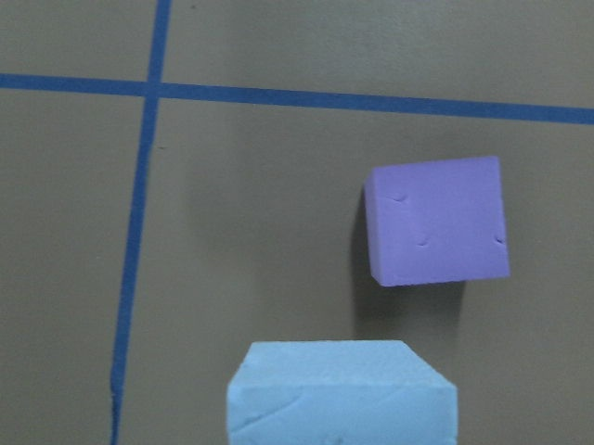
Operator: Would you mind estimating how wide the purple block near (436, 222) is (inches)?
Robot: 2.6 inches
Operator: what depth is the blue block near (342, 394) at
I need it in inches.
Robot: 4.4 inches
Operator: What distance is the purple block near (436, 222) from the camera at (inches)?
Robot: 8.2 inches
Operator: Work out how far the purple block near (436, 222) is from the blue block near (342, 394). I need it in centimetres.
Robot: 12.0 centimetres
